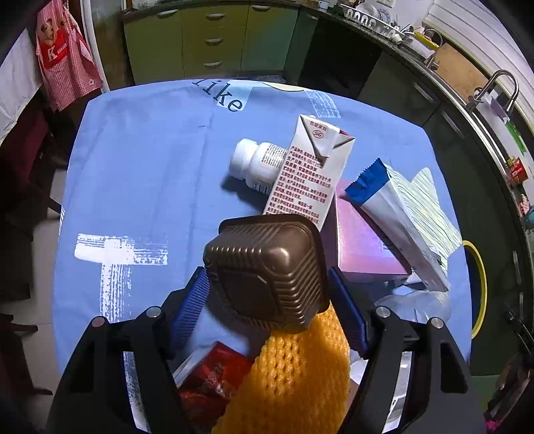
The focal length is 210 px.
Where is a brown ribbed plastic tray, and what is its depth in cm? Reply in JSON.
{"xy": [267, 267], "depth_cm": 8.6}
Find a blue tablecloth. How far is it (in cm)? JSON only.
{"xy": [140, 187], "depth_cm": 18.9}
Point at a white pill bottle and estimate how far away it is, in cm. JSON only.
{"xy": [257, 164], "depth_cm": 16.9}
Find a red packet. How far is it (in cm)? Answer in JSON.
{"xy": [214, 381], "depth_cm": 8.7}
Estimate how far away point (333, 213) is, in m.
0.150
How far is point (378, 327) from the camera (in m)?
0.063
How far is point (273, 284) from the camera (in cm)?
8.8
